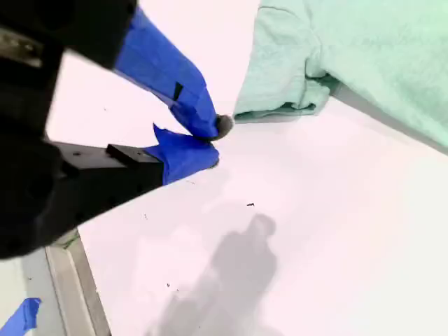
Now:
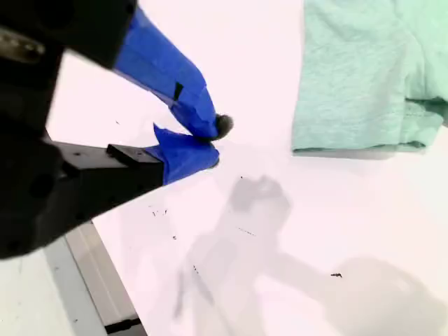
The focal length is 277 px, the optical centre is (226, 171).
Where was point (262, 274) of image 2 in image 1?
[198, 212]
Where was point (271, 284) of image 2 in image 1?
[204, 219]
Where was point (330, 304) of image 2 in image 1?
[244, 229]
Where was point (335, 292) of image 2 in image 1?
[249, 219]
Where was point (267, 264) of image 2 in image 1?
[203, 203]
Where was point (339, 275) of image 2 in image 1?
[253, 206]
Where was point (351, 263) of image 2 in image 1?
[263, 196]
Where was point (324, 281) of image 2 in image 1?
[242, 211]
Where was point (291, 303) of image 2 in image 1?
[216, 232]
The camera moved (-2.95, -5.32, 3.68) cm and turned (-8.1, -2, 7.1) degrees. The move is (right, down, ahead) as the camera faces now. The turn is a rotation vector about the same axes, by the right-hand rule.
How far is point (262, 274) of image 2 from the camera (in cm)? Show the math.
Match in image 1: (198, 212)
Lens distortion: small
With the camera's turn undone = (198, 212) rotated by (8.1, 2, -7.1) degrees = (211, 175)
Shift in y = 175 − 274 = -99 px
Pixels from centre = 175 − 171 = 4 px
Depth = (focal length × move down − pixels from centre × move ahead) / shift = (277 × (-5.32) − 4 × 3.68) / (-99) = (-1473.64 − 14.72) / (-99) = -1488.36 / (-99) = 15.0 cm
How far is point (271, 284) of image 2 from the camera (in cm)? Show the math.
Match in image 1: (204, 219)
Lens distortion: small
With the camera's turn undone = (204, 219) rotated by (8.1, 2, -7.1) degrees = (218, 181)
Shift in y = 181 − 284 = -103 px
Pixels from centre = 181 − 171 = 10 px
Depth = (focal length × move down − pixels from centre × move ahead) / shift = (277 × (-5.32) − 10 × 3.68) / (-103) = (-1473.64 − 36.8) / (-103) = -1510.44 / (-103) = 14.7 cm
